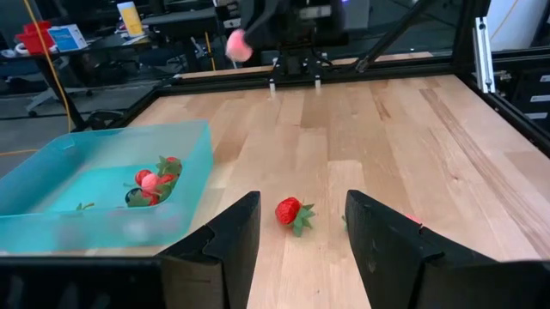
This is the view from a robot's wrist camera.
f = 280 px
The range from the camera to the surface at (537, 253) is 25 centimeters.
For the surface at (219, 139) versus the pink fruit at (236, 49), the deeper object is the surface at (219, 139).
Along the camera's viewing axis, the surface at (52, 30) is 182 centimeters out.
